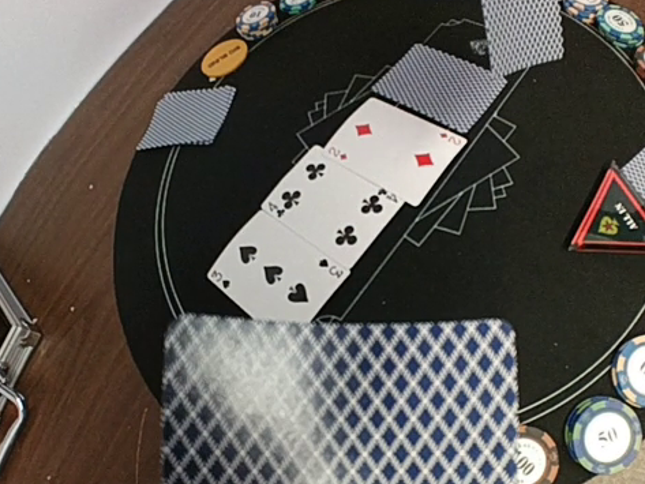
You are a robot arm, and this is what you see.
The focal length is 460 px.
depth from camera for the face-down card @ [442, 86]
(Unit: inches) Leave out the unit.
13

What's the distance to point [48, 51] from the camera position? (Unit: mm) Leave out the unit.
440

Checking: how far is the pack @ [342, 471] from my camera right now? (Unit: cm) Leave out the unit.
7

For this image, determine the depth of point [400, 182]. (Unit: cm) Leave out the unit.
30

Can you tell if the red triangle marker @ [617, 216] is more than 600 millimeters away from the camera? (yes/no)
No

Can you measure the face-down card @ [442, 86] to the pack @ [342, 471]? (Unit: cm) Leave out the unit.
31

